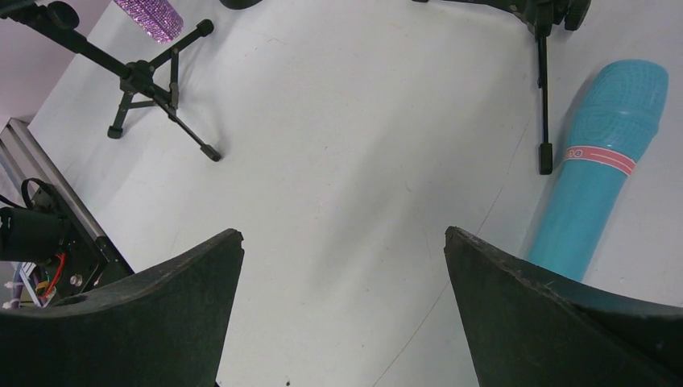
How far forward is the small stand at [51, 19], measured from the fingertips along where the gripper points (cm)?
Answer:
21.6 cm
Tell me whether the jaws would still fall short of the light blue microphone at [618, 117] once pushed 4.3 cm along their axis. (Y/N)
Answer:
Y
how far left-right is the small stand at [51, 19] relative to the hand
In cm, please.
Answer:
left 24.8 cm
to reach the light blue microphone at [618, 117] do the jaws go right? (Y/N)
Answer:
Y
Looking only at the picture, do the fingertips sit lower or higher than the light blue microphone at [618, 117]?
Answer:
lower
